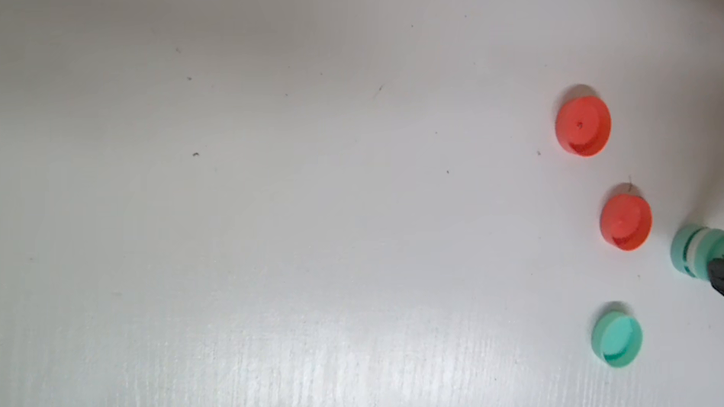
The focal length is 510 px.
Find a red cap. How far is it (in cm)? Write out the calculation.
Pixel: (586, 123)
Edge pixels: (555, 126), (611, 126)
Apparent size = 611 − 555 = 56 px
Real size ≈ 2.8 cm
Distance = focal length × real size / apparent size = 510 × 2.8 / 56 = 25.5 cm
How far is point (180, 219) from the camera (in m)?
0.191
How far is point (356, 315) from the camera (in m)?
0.219
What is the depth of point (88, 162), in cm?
17.8
